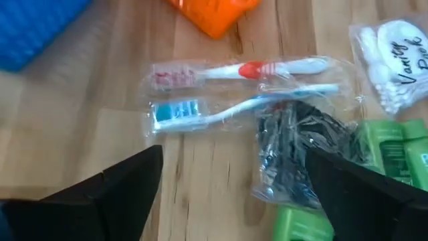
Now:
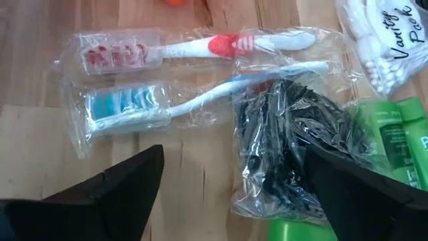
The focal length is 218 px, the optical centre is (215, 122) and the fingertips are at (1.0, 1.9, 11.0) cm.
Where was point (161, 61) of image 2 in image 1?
[204, 81]
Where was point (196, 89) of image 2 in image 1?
[228, 103]
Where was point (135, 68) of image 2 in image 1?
[186, 87]
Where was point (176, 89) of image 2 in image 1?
[213, 102]
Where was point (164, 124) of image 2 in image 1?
[204, 128]
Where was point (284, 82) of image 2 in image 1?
[295, 102]
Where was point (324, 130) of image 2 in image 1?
[326, 142]
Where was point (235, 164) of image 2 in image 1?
[255, 161]
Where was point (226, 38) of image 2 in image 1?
[252, 64]
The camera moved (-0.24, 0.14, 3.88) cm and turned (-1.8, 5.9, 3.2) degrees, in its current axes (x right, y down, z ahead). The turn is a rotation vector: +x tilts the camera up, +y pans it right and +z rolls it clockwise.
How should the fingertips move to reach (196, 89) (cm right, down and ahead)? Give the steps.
In image 1: (228, 103)
Lens distortion: small
With the camera's turn undone = (228, 103) rotated by (1.8, -5.9, -3.2) degrees = (204, 96)
Disparity in x = 204 - 196 = 8 px, too small to triangulate
Depth by eye ≈ 10.4 cm
Right of the camera = (x - centre x) × depth / focal length = (196 - 215) × 10.4 / 218 = -0.9 cm
Down from the camera = (y - centre y) × depth / focal length = (89 - 122) × 10.4 / 218 = -1.6 cm
From the fingertips = (right, down, depth) - fingertips = (-0.9, -1.6, 10.4) - (1.0, 1.9, 11.0) = (-1.9, -3.5, -0.6) cm
Is that point where the fingertips would close? no
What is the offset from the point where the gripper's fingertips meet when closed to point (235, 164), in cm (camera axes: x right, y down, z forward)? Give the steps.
In image 1: (255, 161)
Lens distortion: small, but there's too little parallax to triangulate reliably
Depth by eye ≈ 10.5 cm
Right of the camera = (x - centre x) × depth / focal length = (235 - 215) × 10.5 / 218 = 1.0 cm
Down from the camera = (y - centre y) × depth / focal length = (164 - 122) × 10.5 / 218 = 2.0 cm
From the fingertips = (right, down, depth) - fingertips = (1.0, 2.0, 10.5) - (1.0, 1.9, 11.0) = (0.0, 0.1, -0.5) cm
Is that point where the fingertips would close? yes
